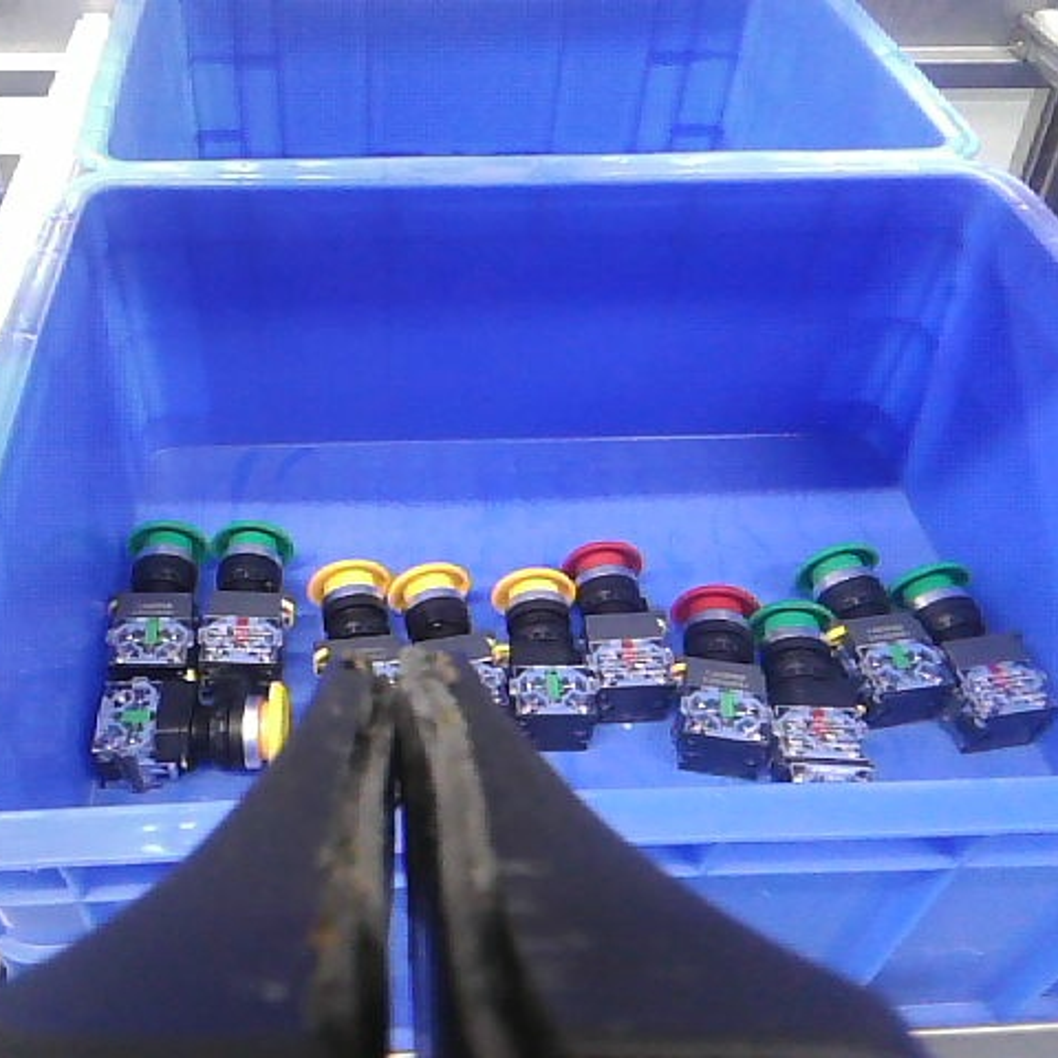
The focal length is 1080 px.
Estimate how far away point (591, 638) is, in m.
0.47
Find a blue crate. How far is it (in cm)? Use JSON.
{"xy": [206, 78], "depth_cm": 76.9}
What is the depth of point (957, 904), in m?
0.31
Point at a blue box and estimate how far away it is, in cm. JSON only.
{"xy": [726, 364], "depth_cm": 56.3}
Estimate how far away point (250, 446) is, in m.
0.59
